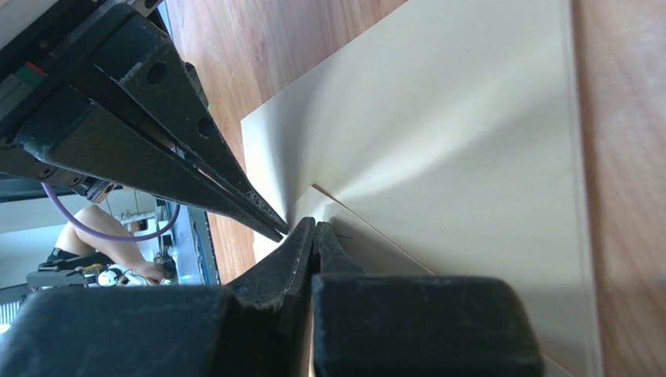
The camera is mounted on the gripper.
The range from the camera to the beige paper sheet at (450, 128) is 8.9 cm.
